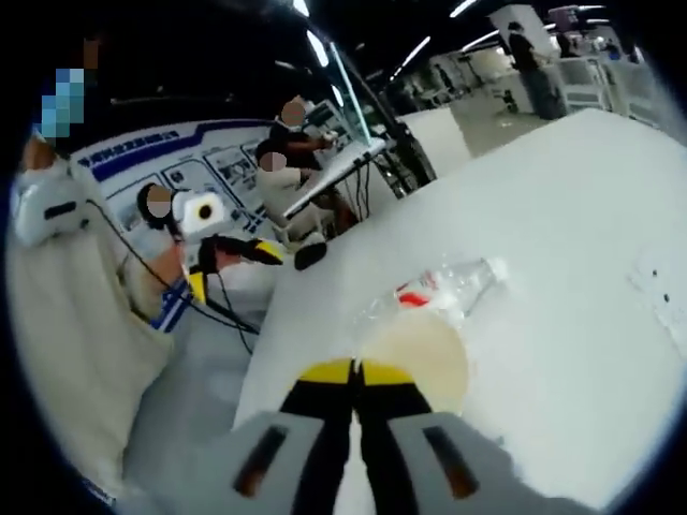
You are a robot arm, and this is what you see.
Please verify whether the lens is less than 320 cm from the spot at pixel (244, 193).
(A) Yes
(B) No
A
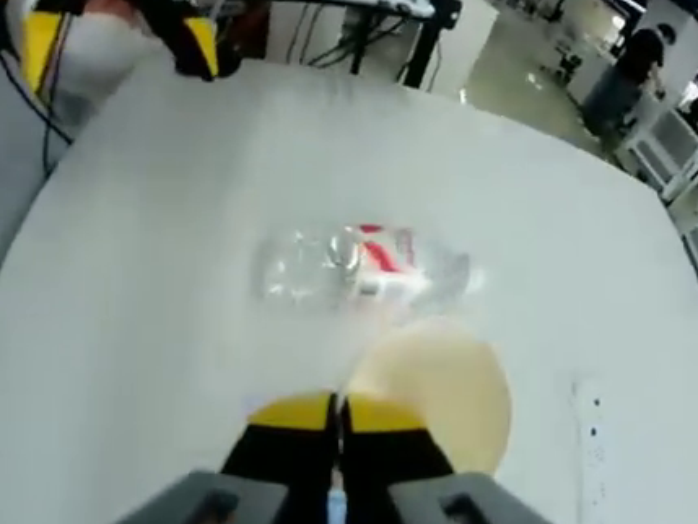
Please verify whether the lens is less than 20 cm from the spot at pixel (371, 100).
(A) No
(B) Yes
A
